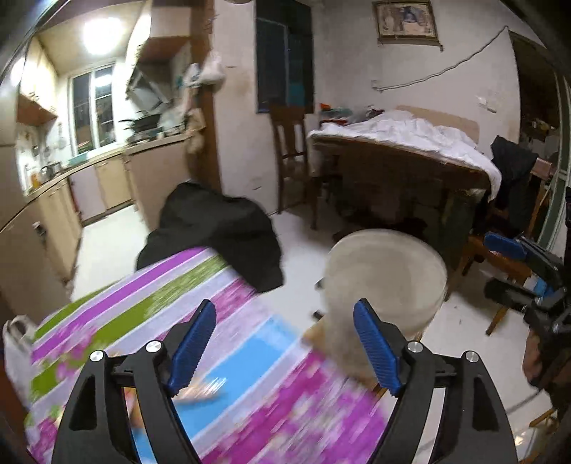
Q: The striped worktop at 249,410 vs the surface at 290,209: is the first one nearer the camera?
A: yes
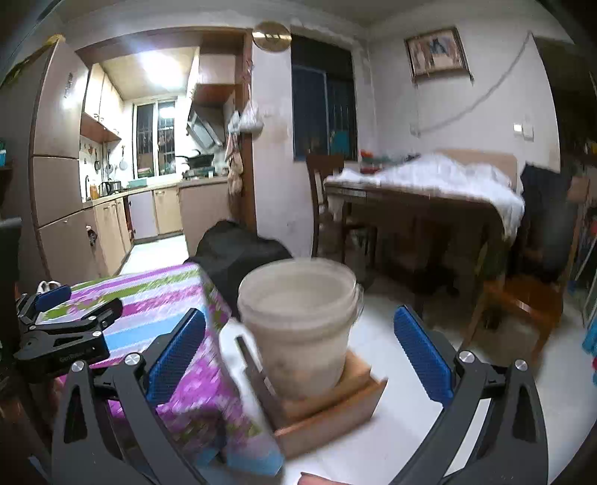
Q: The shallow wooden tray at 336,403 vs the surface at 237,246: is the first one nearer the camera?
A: yes
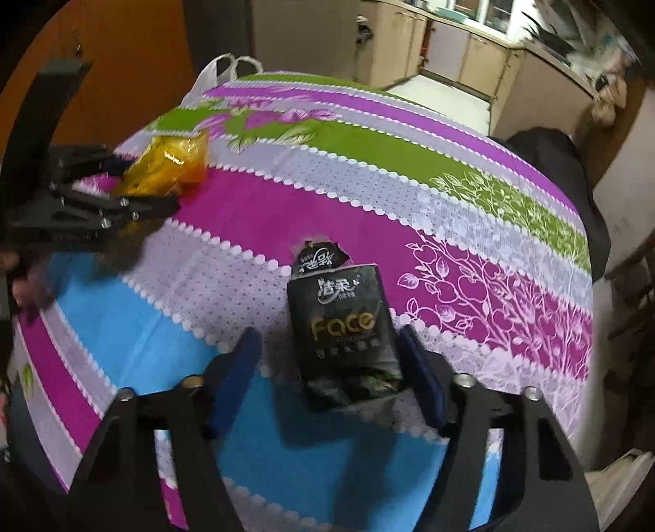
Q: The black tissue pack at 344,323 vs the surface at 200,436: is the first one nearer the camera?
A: no
